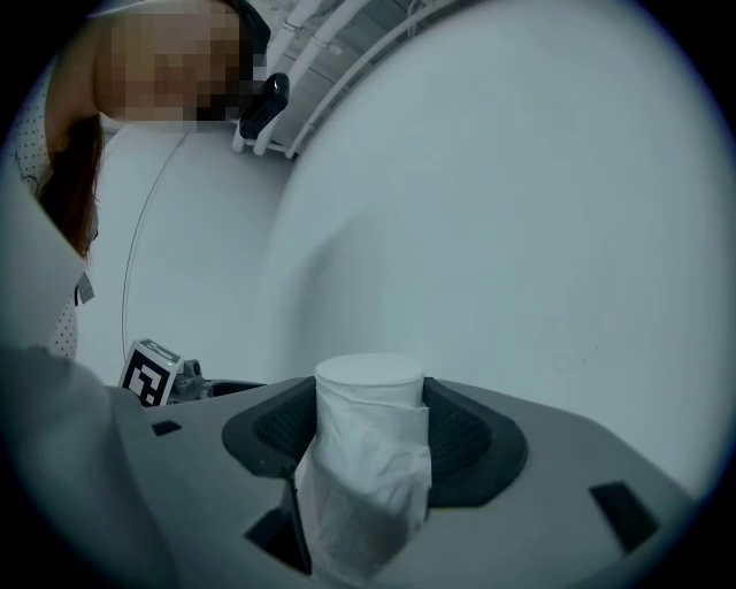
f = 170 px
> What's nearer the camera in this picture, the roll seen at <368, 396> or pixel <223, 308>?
roll seen at <368, 396>
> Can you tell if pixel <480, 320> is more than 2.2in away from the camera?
yep
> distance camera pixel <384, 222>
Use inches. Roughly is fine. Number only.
7
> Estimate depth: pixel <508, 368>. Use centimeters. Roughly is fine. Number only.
8
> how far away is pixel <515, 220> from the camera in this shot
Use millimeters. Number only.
87
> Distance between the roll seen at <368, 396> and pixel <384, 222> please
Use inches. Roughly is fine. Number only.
7
